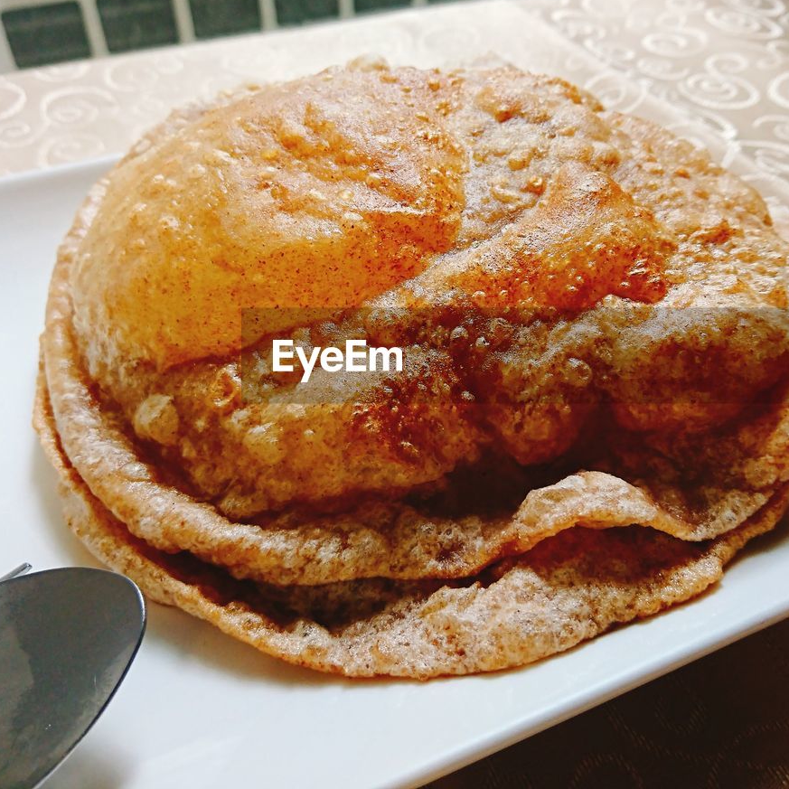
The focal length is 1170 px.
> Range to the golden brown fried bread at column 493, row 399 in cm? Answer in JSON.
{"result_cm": 20.1}
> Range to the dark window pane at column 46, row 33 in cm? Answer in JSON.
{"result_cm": 56.0}
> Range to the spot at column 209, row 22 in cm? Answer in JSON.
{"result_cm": 57.8}
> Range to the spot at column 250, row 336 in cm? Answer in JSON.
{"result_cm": 20.4}
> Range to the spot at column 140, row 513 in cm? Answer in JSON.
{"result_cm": 19.5}
